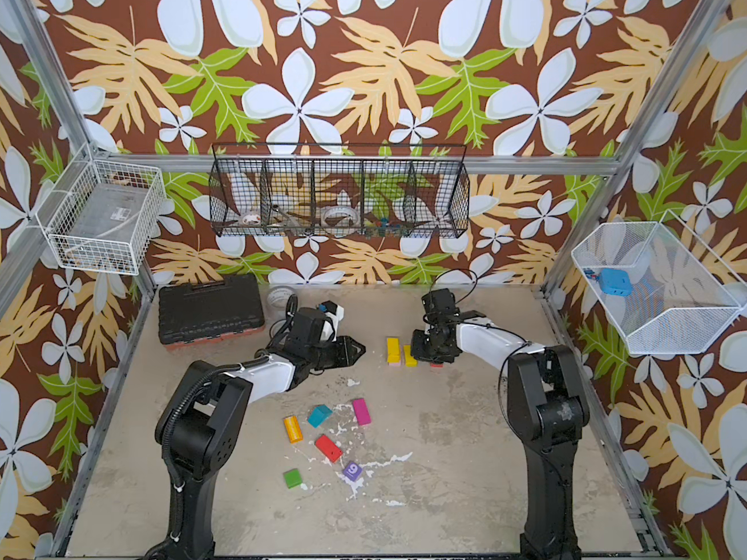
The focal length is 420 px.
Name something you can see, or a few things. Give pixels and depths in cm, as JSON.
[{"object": "magenta block", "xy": [359, 405], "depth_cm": 97.7}, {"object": "purple number nine cube", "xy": [352, 470], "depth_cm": 87.6}, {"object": "red rectangular block", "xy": [324, 442], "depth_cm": 93.1}, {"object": "black tool case", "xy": [189, 311], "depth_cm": 113.1}, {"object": "blue object in basket", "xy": [617, 281], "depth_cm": 87.6}, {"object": "green square block", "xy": [292, 477], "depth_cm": 89.1}]
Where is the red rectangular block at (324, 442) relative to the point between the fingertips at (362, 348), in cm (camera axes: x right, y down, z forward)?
-8.9, 20.8, -4.5
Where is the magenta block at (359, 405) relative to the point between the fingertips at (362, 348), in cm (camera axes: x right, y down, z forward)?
-0.8, 13.2, 0.1
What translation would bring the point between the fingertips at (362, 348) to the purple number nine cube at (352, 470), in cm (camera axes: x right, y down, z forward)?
-2.9, 25.1, -10.0
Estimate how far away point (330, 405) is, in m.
0.99
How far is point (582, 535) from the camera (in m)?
0.82
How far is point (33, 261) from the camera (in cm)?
73.2
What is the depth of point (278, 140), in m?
0.92
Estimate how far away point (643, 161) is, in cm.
90.6
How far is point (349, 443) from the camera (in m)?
0.93
